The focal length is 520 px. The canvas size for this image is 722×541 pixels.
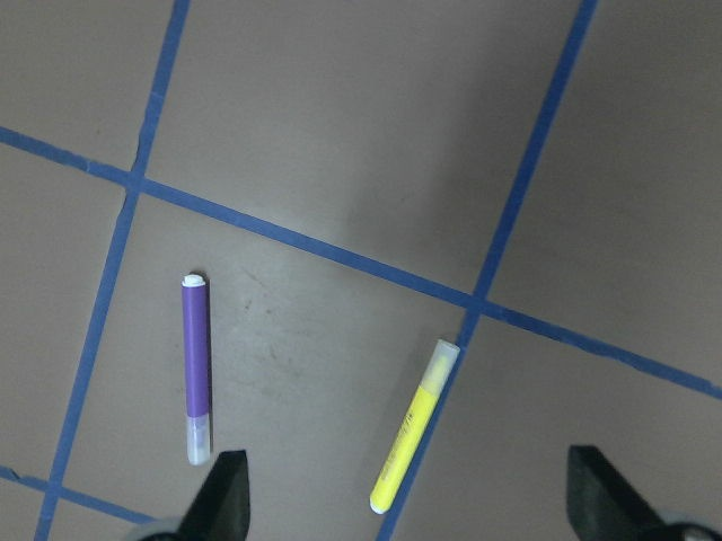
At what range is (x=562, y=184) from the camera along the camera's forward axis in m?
0.345

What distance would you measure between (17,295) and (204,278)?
131mm

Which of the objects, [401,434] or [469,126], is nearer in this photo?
[469,126]

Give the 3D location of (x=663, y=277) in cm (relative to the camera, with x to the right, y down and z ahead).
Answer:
(20.4, 0.4, 35.6)

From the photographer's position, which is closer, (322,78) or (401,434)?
(322,78)

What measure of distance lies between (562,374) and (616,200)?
4.95 inches

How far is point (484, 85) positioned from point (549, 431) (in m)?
0.245

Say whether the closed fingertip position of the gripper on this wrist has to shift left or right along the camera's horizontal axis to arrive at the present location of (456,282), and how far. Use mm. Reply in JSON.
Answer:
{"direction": "right", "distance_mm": 51}

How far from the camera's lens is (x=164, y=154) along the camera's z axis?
343 mm

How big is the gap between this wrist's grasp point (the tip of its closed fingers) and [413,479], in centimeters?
24.5

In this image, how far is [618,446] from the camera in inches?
14.96

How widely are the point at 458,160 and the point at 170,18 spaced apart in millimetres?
203

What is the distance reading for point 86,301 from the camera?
0.362 metres

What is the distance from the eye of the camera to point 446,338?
0.365 metres

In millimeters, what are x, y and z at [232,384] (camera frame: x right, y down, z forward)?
(-93, 80, 373)

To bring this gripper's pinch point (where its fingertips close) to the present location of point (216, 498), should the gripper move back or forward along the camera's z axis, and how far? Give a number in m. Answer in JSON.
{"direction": "back", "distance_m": 0.041}

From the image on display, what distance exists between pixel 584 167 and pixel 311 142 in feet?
0.589

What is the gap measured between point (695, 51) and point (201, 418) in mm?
409

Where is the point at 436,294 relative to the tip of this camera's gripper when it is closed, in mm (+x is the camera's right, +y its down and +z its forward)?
(37, -42, 199)

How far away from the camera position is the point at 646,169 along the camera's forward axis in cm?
34.3

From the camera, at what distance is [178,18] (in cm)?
32.8

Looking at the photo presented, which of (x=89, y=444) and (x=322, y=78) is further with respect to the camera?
(x=89, y=444)

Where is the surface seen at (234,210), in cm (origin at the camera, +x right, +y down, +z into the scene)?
(-8.7, -4.2, 34.9)

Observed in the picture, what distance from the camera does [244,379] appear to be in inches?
14.64

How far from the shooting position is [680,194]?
0.346 metres
